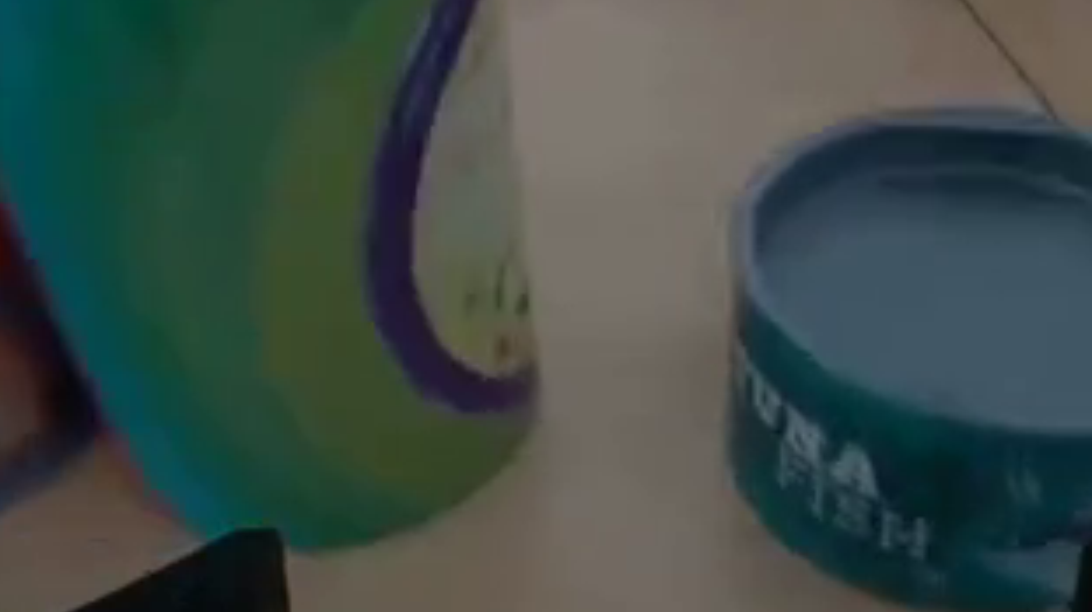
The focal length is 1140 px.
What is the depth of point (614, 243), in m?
0.200
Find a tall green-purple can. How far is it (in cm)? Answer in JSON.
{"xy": [236, 113], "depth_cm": 10.8}
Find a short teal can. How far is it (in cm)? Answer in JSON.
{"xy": [999, 361], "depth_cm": 13.2}
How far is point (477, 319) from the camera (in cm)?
14.2
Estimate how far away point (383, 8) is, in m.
0.108
